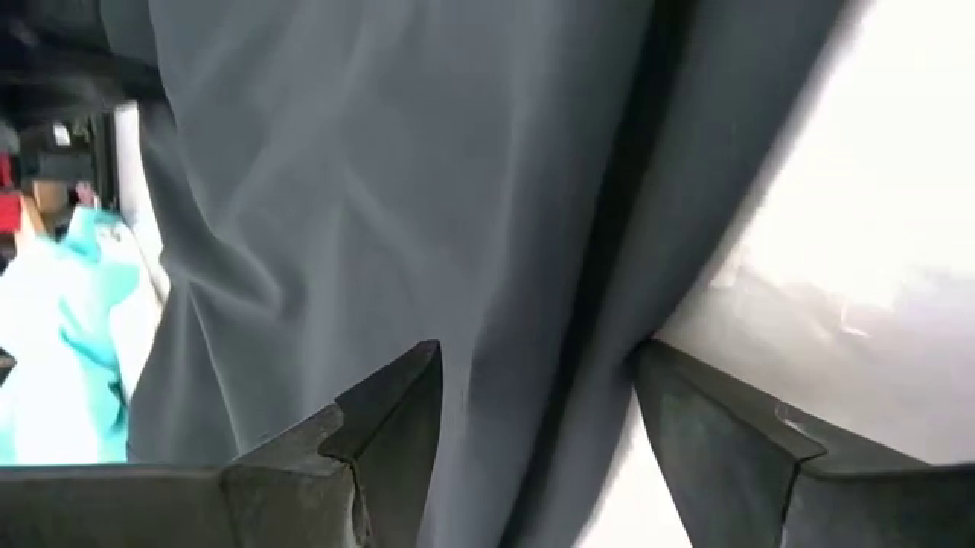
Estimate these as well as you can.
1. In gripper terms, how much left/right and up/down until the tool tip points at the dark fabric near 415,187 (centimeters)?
Left 3.3 cm; up 3.0 cm
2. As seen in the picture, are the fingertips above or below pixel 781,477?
Above
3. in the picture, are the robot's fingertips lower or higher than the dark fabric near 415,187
Lower
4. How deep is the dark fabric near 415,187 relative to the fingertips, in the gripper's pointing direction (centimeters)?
~5.0 cm
